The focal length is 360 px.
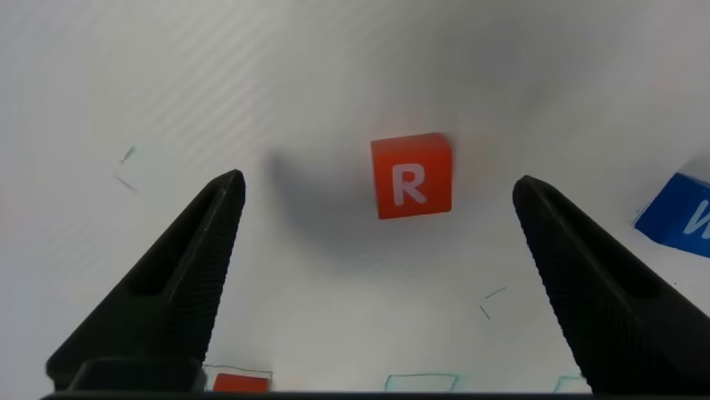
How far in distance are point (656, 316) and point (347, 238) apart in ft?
0.38

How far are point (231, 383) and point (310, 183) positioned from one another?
136mm

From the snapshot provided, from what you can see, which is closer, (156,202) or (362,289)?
(156,202)

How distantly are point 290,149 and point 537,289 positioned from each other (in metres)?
0.14

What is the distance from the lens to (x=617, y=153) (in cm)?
15.1

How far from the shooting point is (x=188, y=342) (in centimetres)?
7.9

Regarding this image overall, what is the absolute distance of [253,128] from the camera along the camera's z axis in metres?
0.14

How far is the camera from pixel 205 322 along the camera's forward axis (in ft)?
0.29

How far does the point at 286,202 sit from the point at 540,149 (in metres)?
0.11

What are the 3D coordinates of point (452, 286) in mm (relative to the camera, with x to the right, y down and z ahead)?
(53, 45, 183)

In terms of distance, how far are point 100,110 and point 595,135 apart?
0.649ft

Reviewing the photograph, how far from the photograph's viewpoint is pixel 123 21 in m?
0.12

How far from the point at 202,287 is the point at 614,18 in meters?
0.16

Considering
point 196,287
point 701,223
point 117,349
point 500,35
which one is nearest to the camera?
point 117,349

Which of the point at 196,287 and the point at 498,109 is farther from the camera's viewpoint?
the point at 498,109

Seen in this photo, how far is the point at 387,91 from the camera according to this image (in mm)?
136

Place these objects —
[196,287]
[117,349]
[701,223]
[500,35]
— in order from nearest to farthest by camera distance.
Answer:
[117,349]
[196,287]
[500,35]
[701,223]

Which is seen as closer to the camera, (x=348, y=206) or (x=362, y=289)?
(x=348, y=206)

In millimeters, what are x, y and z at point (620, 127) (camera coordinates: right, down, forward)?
(111, -29, 145)

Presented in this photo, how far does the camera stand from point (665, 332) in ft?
0.22

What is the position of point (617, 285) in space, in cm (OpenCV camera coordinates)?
(5.8, 1.8, 7.6)

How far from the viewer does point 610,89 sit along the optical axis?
0.14 m

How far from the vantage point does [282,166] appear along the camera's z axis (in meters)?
0.15
